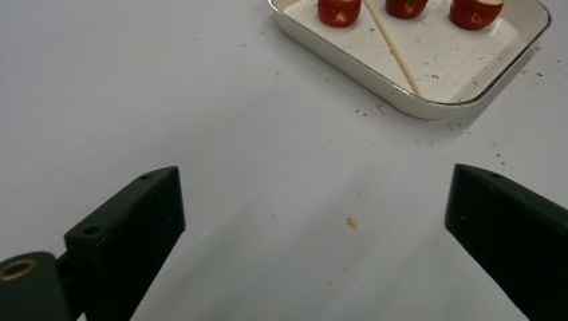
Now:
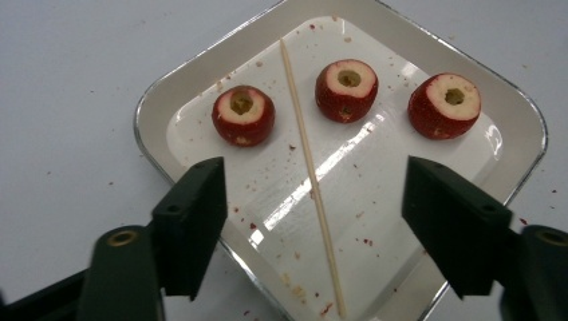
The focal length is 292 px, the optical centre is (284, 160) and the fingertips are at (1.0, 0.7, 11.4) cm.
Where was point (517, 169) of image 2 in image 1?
[522, 44]
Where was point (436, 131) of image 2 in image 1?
[473, 17]
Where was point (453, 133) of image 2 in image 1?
[486, 18]
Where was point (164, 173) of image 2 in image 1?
[299, 24]
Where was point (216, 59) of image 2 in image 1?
out of view
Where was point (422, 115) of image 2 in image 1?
[463, 7]
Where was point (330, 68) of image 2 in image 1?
out of view
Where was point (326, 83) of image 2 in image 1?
out of view
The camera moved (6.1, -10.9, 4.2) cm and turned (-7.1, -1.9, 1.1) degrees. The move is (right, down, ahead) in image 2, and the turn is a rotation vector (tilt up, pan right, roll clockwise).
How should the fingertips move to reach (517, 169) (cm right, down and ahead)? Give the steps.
Same point in image 1: (522, 44)
Lens distortion: small
With the camera's turn undone = (522, 44) rotated by (7.1, 1.9, -1.1) degrees = (551, -10)
Disparity in y = -10 - 169 = -179 px
Pixels from centre = -10 - 160 = -170 px
Depth = (focal length · move down - pixels from centre · move ahead) / disparity = (292 · (-10.9) - (-170) · 4.2) / (-179) = (-3182.8 - (-714)) / (-179) = -2468.8 / (-179) = 13.8 cm
Right of the camera ≈ 11.2 cm
Down from the camera ≈ 0.4 cm
Offset = (right, down, depth) - fingertips = (11.2, 0.4, 13.8) - (1.0, 0.7, 11.4) = (10.2, -0.3, 2.4) cm
If I closed now, would that point be between the fingertips? no
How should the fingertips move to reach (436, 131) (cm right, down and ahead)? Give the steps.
Same point in image 1: (473, 17)
Lens distortion: small
With the camera's turn undone = (473, 17) rotated by (7.1, 1.9, -1.1) degrees = (499, -39)
Disparity in y = -39 - 131 = -170 px
Pixels from centre = -39 - 160 = -199 px
Depth = (focal length · move down - pixels from centre · move ahead) / disparity = (292 · (-10.9) - (-199) · 4.2) / (-170) = (-3182.8 - (-835.8)) / (-170) = -2347 / (-170) = 13.8 cm
Right of the camera = (x - centre x) · depth / focal length = (436 - 284) · 13.8 / 292 = 7.2 cm
Down from the camera = (y - centre y) · depth / focal length = (131 - 160) · 13.8 / 292 = -1.4 cm
Offset = (right, down, depth) - fingertips = (7.2, -1.4, 13.8) - (1.0, 0.7, 11.4) = (6.2, -2.1, 2.4) cm
If I closed now, would that point be between the fingertips? no
